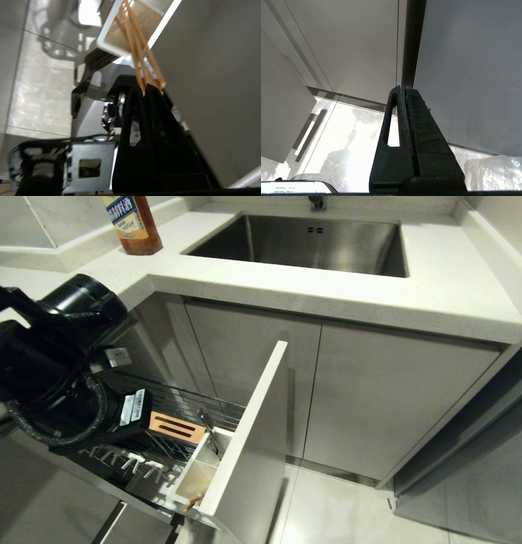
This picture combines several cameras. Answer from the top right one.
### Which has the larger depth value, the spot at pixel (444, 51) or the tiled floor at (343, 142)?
the tiled floor at (343, 142)

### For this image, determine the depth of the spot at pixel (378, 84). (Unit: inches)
about 28.6 inches

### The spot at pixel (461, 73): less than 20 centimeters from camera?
nope

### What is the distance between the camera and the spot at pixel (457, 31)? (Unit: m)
about 0.320 meters

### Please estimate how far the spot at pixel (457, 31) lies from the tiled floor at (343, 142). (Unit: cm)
about 71.1 centimeters

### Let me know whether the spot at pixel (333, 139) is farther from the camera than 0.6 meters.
yep

